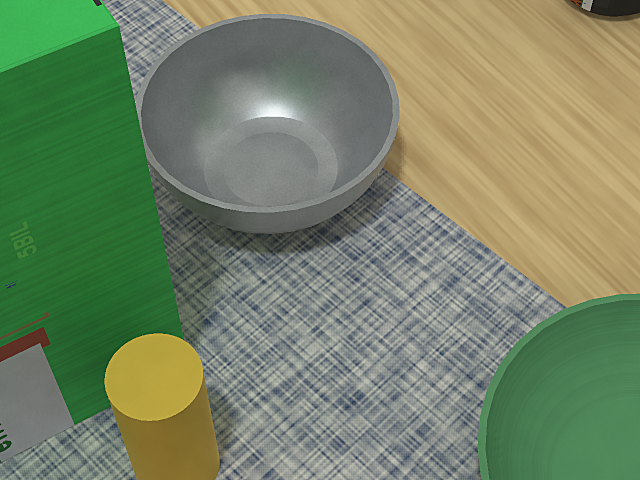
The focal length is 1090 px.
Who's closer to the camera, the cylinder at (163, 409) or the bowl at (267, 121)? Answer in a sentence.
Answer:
The nearer one is the cylinder.
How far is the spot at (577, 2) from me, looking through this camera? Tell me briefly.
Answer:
Depth: 59.5 centimetres.
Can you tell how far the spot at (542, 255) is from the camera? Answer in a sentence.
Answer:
It's 50.8 centimetres away.
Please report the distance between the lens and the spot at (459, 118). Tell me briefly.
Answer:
About 55.7 centimetres.
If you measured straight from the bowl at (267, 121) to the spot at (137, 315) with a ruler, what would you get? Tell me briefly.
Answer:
Estimated: 16.0 centimetres.
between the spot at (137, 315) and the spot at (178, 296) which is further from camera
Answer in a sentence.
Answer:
I think the spot at (178, 296).
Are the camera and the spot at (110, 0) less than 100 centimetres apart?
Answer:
Yes.
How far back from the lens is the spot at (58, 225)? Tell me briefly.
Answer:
35.7 centimetres.
